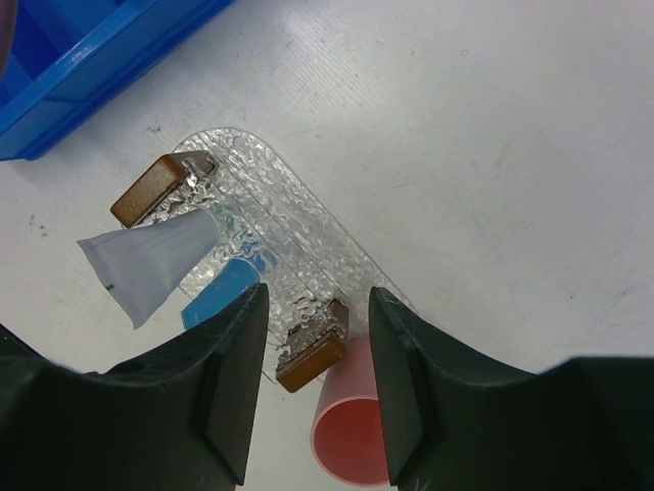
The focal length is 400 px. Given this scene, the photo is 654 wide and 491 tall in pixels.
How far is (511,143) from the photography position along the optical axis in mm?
326

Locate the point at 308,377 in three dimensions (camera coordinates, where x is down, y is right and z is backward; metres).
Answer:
(0.100, -0.013, -0.302)

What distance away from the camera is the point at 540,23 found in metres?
0.300

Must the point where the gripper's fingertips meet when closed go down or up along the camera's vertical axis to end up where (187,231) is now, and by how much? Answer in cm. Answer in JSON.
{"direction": "up", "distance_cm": 2.7}

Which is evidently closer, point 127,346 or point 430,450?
point 430,450

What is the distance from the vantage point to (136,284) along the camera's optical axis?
0.204 meters

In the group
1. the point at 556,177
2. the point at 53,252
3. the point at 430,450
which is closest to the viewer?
the point at 430,450

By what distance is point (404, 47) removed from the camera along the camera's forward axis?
0.312m

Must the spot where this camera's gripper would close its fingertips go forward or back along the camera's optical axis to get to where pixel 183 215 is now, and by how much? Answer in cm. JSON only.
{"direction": "forward", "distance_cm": 12.8}

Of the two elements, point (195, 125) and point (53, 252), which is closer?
point (195, 125)

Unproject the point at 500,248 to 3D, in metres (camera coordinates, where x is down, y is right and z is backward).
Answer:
(0.003, 0.153, -0.350)

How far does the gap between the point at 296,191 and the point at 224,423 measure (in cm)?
27.7

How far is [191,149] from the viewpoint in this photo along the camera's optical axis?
34.3 cm

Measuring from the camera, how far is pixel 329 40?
1.030 feet

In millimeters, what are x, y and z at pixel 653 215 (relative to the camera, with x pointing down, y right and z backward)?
(-24, 275, -333)

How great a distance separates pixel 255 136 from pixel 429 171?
0.487 ft

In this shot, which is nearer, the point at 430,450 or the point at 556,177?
the point at 430,450

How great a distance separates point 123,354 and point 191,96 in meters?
0.263

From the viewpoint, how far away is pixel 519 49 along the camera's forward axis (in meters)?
0.306

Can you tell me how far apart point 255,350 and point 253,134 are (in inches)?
9.94

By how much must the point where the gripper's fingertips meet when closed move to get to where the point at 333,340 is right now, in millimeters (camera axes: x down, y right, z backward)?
(52, 9, -146)

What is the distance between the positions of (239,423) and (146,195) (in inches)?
8.47

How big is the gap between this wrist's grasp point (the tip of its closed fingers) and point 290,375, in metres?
0.175

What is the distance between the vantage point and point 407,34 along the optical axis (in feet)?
1.014

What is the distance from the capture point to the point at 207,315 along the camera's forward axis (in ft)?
0.724

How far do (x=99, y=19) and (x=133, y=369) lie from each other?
34.9 centimetres

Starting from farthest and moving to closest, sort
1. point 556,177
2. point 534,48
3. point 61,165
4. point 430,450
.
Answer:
point 61,165, point 556,177, point 534,48, point 430,450
